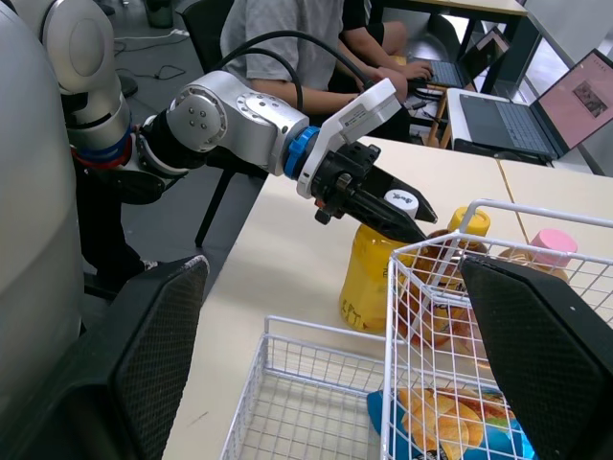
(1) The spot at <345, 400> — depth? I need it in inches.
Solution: It's roughly 13.2 in from the lens.
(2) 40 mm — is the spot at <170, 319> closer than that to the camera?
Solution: no
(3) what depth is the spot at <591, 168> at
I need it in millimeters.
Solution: About 997 mm.
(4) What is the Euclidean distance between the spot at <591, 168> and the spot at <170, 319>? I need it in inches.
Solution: Somewhere around 48.4 in.
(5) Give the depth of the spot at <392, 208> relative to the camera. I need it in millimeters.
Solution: It's roughly 297 mm from the lens.
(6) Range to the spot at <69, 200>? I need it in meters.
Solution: Estimated at 0.275 m.
